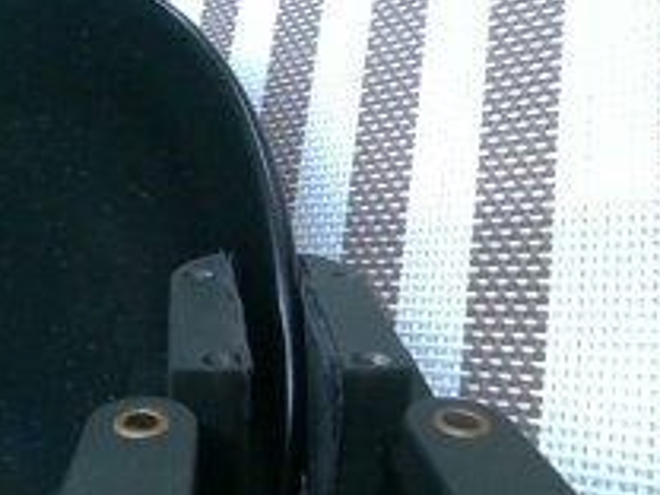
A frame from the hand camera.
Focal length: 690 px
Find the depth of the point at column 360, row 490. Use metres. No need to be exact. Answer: 0.08 metres
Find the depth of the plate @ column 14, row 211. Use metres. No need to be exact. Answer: 0.17 metres
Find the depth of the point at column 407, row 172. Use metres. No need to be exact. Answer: 0.12 metres
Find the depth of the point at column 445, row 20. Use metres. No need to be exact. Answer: 0.13 metres
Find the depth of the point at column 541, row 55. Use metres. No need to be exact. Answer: 0.12 metres
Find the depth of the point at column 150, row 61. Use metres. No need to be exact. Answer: 0.13 metres
